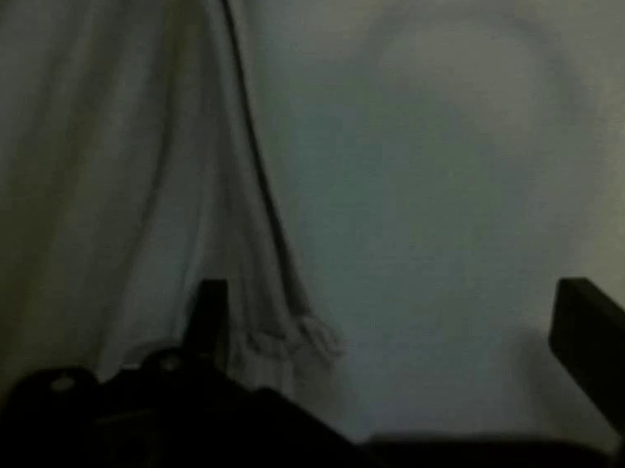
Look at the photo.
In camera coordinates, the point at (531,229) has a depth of 8.6 in.
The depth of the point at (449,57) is 9.7 in.
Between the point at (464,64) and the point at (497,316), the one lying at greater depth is the point at (464,64).
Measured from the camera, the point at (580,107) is 9.2 in away.
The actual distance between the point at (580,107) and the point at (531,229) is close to 2.2 in.
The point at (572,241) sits 8.4 in from the camera.
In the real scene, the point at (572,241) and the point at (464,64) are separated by 3.2 in, point to point.
